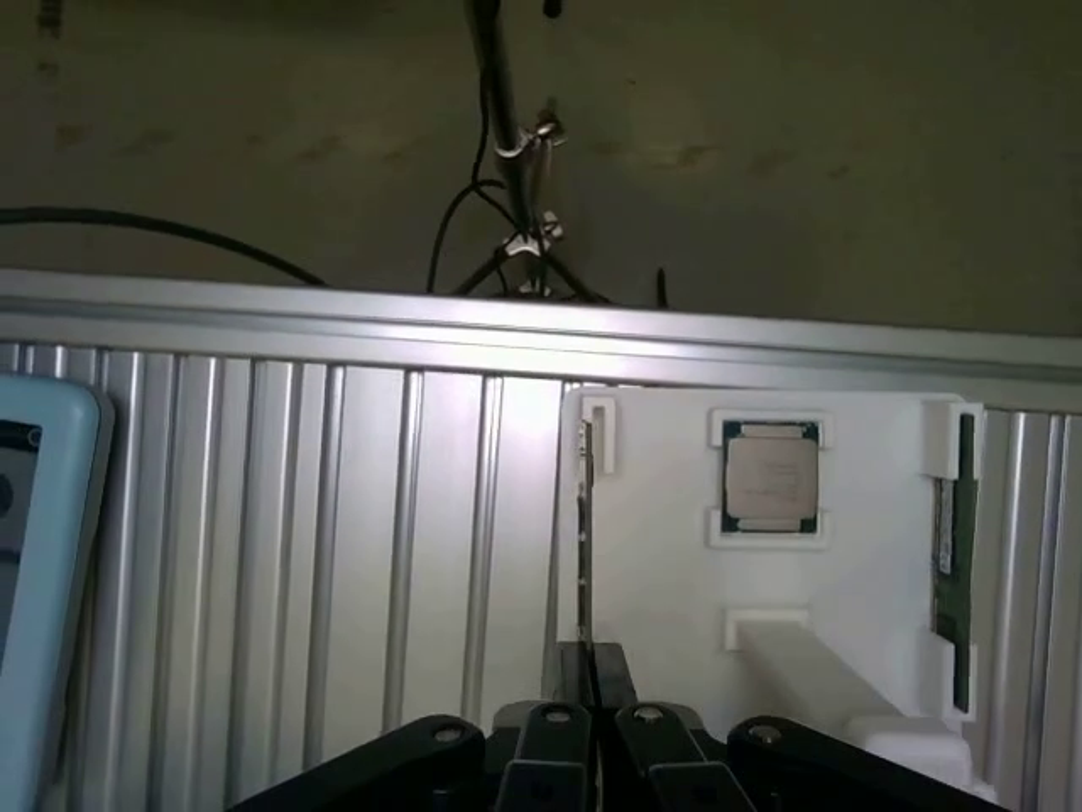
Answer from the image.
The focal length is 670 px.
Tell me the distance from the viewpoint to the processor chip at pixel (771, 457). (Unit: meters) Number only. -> 0.310
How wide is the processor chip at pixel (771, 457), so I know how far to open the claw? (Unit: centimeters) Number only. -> 4.3
